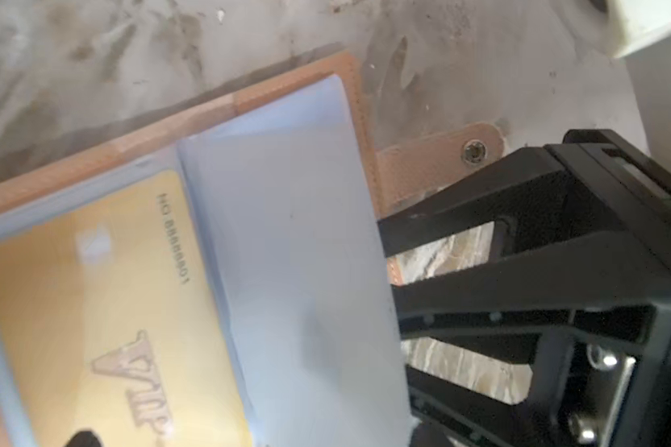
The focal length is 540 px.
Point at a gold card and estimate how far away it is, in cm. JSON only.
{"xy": [95, 287], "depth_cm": 14.0}
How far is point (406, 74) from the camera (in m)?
0.233
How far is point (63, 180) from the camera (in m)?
0.138
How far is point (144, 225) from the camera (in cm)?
15.0
